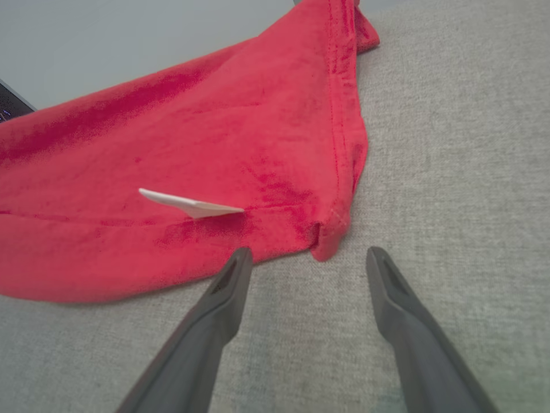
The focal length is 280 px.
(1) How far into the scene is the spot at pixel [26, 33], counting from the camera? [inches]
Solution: Approximately 30.7 in
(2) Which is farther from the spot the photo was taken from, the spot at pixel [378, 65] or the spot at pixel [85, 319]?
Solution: The spot at pixel [378, 65]
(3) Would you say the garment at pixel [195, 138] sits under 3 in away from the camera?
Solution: No
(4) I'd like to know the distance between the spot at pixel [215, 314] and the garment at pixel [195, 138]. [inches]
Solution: Approximately 4.5 in
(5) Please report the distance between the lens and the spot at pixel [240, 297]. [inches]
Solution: Approximately 3.5 in
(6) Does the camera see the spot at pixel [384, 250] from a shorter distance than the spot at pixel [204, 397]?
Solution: No
